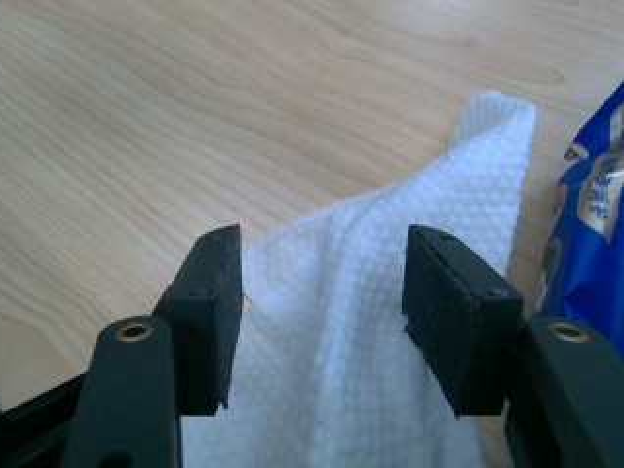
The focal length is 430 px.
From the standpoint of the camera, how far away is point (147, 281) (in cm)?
13.5

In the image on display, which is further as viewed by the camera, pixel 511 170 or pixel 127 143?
pixel 127 143

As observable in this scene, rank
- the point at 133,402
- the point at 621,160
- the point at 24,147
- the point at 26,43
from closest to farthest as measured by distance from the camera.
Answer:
the point at 133,402 → the point at 621,160 → the point at 24,147 → the point at 26,43

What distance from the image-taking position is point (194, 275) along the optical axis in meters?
0.076

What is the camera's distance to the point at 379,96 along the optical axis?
0.603ft

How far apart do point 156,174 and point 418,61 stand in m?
0.127

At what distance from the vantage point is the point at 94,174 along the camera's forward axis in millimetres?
161

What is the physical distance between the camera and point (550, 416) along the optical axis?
0.189 feet

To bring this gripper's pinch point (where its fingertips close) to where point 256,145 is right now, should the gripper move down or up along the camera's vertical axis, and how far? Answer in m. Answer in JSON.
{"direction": "up", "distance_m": 0.042}

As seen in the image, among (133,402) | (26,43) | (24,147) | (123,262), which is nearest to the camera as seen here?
(133,402)

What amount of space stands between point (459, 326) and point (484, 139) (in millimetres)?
87

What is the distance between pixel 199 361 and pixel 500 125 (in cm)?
13.2

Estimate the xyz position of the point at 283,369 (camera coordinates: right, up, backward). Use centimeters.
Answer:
(-0.7, -3.3, -10.3)

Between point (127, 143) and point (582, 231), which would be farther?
point (127, 143)

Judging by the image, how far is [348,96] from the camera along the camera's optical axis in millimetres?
184

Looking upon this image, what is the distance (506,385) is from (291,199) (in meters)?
0.097

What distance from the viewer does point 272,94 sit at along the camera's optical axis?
185 mm

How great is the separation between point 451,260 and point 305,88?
5.05 inches

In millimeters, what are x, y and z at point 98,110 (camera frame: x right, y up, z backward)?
(-94, 54, -181)

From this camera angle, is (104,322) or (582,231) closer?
(582,231)

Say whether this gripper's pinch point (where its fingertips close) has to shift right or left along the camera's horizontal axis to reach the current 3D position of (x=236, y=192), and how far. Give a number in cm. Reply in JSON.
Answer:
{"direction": "left", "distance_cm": 3.1}

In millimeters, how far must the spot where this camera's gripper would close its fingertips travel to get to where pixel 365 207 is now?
29

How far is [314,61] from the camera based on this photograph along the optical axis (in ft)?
0.648

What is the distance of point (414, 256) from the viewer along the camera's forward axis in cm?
9.5

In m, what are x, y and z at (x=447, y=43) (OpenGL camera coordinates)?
(0.064, 0.090, -0.204)

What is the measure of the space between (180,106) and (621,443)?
0.591 feet

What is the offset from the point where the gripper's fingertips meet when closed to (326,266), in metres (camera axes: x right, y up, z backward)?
(0.001, -0.003, -0.008)
